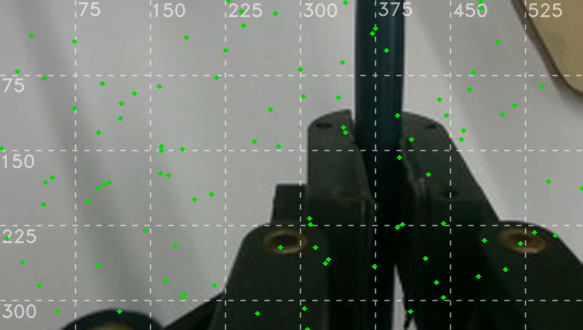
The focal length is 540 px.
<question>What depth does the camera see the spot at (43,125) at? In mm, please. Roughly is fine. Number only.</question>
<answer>149</answer>
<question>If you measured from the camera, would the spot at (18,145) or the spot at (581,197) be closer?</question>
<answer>spot at (18,145)</answer>
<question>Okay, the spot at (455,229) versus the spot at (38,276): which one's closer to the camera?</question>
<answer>spot at (455,229)</answer>
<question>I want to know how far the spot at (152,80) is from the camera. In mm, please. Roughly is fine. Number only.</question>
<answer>163</answer>
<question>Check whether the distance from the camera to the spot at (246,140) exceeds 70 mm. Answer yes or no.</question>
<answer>yes</answer>
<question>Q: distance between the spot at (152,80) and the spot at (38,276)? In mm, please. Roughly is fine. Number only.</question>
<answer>62</answer>
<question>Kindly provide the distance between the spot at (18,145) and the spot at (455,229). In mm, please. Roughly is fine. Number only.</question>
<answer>120</answer>
